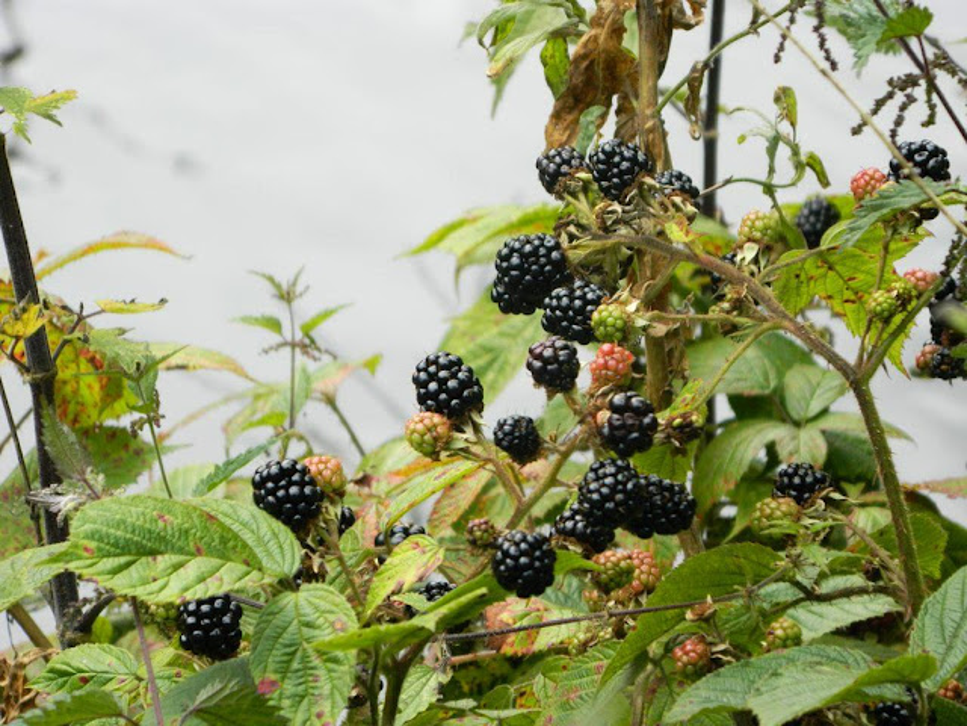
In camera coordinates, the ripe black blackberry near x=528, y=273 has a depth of 516 mm.
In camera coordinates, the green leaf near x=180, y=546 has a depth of 456 mm.
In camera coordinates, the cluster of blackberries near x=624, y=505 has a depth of 481 mm.
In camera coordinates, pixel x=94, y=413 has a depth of 662 mm.
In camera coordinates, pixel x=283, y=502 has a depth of 471 mm.
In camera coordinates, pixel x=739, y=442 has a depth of 686 mm.
